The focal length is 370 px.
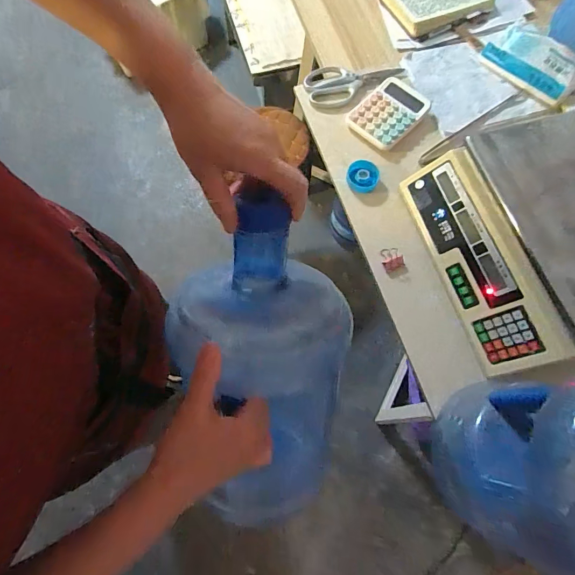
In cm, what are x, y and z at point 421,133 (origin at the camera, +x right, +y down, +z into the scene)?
(25.5, -29.7, 70.5)

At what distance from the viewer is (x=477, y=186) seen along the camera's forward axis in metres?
0.58

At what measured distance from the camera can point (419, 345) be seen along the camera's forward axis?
1.956ft

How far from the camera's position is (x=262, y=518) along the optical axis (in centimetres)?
127.3

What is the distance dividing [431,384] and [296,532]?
36.66 inches

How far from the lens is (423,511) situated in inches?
45.03

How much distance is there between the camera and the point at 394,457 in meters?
1.21

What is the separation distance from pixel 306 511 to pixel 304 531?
5.4cm

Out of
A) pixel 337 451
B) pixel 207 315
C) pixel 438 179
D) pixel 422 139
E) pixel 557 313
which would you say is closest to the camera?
pixel 207 315

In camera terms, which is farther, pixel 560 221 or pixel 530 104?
pixel 530 104

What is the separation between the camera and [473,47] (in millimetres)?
798

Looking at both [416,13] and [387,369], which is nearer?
[416,13]

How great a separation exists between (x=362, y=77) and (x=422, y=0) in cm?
27.5

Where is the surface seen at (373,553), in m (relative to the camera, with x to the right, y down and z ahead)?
(0.256, 0.797, 1.182)

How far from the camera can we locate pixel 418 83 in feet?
2.48

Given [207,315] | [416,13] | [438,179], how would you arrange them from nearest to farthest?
[207,315]
[438,179]
[416,13]

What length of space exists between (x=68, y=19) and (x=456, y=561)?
1.45 meters

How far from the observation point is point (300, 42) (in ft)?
3.88

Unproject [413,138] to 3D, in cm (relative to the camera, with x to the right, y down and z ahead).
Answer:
(23.9, -28.4, 70.1)

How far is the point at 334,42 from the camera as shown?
0.84m

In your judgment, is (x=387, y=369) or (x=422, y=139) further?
(x=387, y=369)

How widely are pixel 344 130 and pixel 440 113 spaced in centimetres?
19.7

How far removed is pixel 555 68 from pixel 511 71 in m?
0.07
